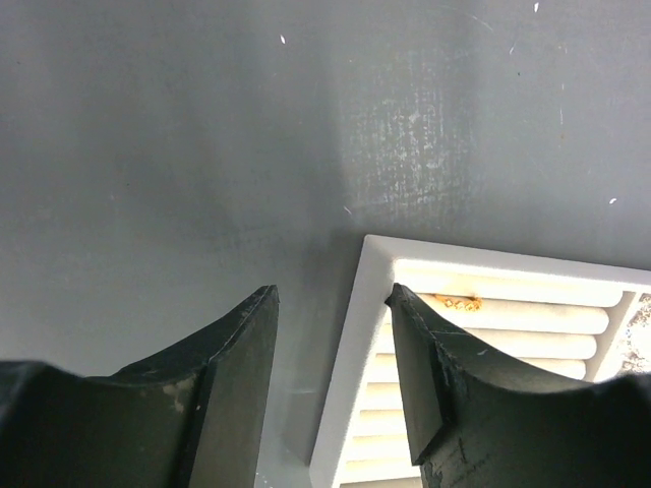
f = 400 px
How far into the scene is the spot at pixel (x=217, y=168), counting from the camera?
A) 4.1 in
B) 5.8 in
B
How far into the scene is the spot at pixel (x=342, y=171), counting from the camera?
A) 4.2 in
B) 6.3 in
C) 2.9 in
B
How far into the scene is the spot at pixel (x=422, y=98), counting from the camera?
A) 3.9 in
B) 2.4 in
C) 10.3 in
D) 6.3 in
D
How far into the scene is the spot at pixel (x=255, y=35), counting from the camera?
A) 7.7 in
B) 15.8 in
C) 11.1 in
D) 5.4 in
D
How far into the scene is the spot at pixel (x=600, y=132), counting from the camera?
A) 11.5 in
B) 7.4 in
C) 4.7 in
B
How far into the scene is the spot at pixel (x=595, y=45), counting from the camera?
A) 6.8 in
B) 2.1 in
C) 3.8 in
A
